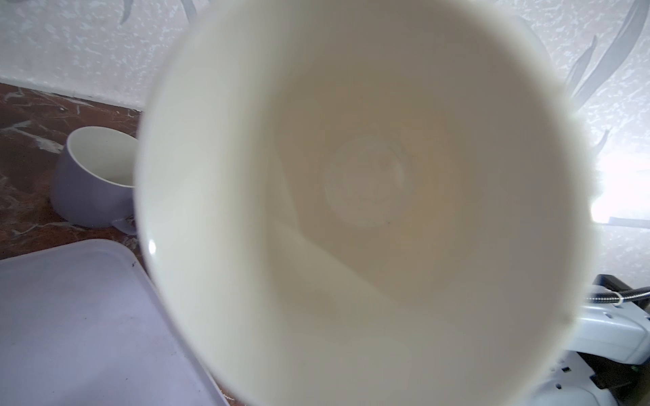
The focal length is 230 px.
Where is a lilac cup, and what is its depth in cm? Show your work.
Position in the image: (88, 183)
Edges: (93, 227), (94, 126)
Apparent size = √((94 − 93)² + (227 − 126)²) = 101 px
Actual size ≈ 11.4 cm
Depth = focal length × actual size / apparent size = 230 × 11.4 / 101 = 26.0 cm
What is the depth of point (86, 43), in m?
0.364
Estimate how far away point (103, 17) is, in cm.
35.6
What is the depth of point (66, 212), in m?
0.263
